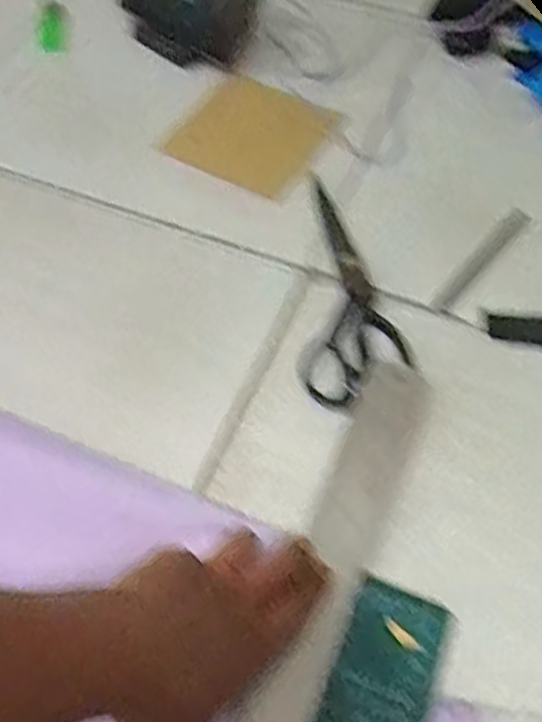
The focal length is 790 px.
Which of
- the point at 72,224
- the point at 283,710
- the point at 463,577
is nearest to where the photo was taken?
the point at 283,710

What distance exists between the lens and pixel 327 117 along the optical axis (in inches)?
28.97

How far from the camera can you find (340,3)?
87.1 centimetres

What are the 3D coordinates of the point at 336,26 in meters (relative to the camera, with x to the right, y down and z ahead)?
(0.073, -0.372, 0.851)

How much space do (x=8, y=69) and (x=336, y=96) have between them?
1.165ft

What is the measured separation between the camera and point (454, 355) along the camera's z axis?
0.595 m

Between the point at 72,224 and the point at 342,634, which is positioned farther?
the point at 72,224

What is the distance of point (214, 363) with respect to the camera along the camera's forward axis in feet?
1.971

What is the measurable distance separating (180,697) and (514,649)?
0.673 feet

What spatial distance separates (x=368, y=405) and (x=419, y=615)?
0.142m

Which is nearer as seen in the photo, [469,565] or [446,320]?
[469,565]

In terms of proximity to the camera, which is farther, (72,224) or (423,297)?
(72,224)

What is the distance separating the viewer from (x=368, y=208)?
691 millimetres

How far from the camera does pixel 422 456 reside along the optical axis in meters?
0.548

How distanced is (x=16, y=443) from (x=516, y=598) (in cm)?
33.3

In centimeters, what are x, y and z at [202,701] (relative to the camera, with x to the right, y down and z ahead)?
(-3.6, 17.1, 41.4)

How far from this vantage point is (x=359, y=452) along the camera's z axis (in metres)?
0.543

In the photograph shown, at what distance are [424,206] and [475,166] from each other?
79mm

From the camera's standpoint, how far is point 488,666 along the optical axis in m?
0.480

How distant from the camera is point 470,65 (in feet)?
2.661

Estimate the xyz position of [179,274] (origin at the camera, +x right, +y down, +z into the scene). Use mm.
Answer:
(-77, -73, 655)

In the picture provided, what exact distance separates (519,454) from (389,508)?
0.104 m

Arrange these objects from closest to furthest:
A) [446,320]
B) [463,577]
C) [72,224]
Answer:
[463,577] → [446,320] → [72,224]
